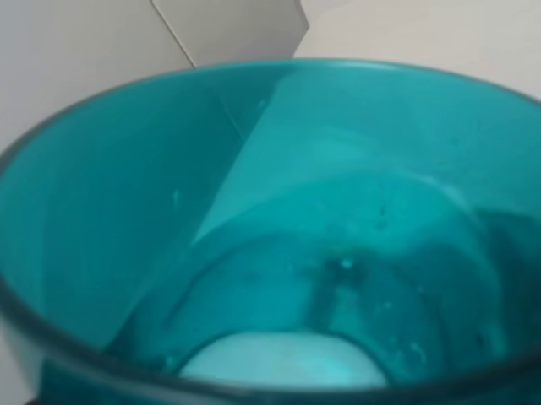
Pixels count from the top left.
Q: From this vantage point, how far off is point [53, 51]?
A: 50.4 cm
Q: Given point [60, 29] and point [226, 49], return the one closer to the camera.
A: point [60, 29]
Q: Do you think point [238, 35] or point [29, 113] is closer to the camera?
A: point [29, 113]
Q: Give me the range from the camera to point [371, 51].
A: 56.1 cm
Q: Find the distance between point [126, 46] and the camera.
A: 56.3 cm
